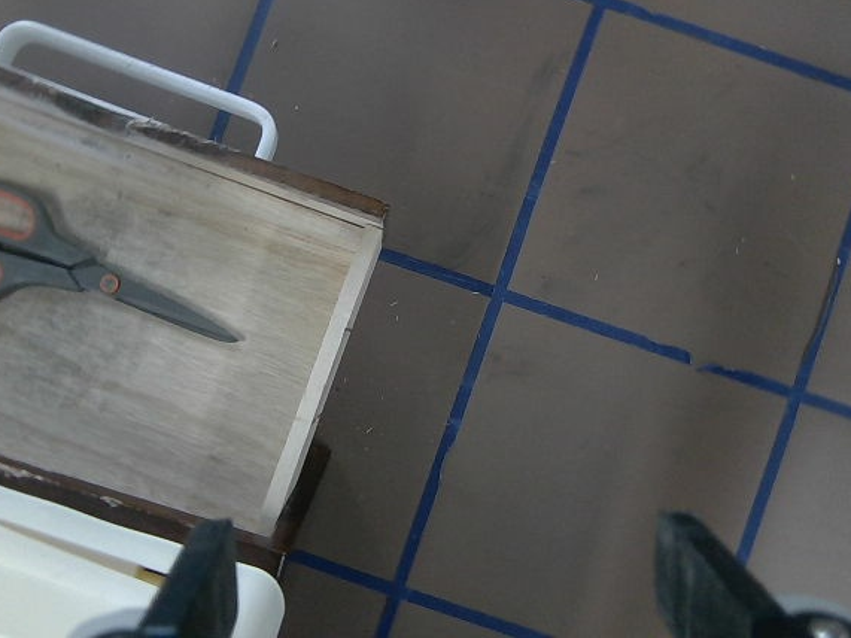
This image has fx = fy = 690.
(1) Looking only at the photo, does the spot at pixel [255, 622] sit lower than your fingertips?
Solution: Yes.
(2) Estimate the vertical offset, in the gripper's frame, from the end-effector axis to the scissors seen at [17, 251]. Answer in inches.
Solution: Up: 2.0 inches.
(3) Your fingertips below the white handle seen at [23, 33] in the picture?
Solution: Yes.
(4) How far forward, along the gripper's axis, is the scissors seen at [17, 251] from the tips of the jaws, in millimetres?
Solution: Approx. 250 millimetres.
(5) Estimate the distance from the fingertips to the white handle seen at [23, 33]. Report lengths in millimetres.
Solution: Approx. 370 millimetres.
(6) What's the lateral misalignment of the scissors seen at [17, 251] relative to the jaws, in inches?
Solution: Left: 9.2 inches.
